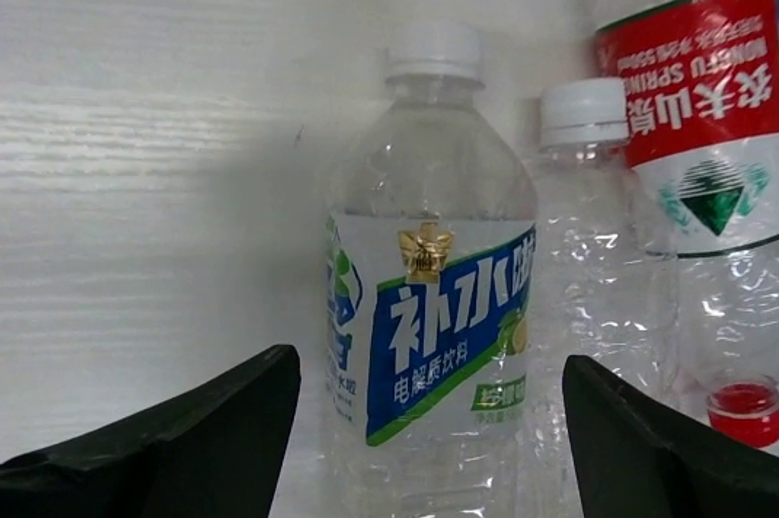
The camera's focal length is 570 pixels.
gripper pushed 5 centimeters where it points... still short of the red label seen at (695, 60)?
Yes
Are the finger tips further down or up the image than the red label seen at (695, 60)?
Down
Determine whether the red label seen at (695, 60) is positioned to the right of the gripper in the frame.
Yes
